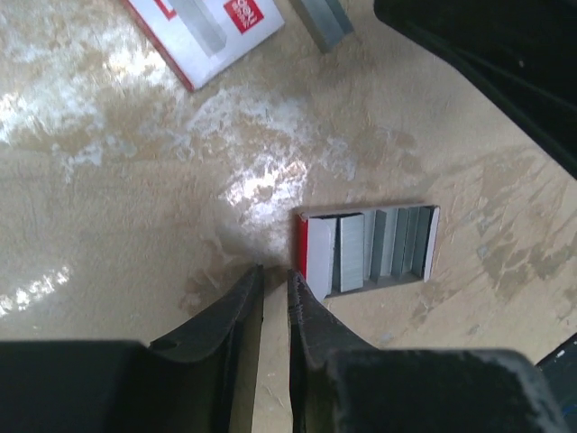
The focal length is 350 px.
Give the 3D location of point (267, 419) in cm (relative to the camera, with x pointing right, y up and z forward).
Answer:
(-1.4, -10.1, 17.6)

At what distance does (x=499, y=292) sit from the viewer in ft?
0.722

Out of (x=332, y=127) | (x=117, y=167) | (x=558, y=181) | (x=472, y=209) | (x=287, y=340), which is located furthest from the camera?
(x=558, y=181)

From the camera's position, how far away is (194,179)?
13.1cm

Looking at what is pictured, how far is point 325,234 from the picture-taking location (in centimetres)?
15.0

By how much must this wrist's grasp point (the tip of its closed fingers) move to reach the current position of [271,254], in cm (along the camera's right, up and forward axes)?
(-0.1, 0.9, 0.4)

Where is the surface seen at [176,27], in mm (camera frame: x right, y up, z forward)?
(-36, 59, 107)

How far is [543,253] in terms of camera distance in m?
0.226

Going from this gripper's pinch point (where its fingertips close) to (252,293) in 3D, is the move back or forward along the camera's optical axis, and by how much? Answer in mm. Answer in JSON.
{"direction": "back", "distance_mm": 34}

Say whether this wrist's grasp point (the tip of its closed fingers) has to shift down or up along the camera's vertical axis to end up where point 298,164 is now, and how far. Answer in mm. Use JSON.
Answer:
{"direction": "up", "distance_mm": 47}

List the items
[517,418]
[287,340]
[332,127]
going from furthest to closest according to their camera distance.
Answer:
[287,340] > [332,127] > [517,418]

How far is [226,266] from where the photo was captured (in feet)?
0.478

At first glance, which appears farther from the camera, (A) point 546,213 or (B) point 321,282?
(A) point 546,213

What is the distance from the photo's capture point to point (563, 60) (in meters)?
0.071

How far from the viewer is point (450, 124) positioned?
17.0 cm

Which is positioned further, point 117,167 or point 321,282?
point 321,282

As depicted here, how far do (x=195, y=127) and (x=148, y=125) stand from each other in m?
0.016

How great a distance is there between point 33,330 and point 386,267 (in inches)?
5.80

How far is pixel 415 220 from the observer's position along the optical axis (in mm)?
169

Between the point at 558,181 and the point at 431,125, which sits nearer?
the point at 431,125

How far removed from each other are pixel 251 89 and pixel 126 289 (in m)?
0.089

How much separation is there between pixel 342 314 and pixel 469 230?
0.086 meters

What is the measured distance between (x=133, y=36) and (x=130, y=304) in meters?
0.095

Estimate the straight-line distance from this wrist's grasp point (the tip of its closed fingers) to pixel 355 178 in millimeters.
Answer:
57

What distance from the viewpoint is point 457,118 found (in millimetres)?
170

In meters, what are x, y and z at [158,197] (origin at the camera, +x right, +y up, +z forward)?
(-0.050, 0.008, 0.128)

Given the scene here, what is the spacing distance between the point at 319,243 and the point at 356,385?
0.390 feet
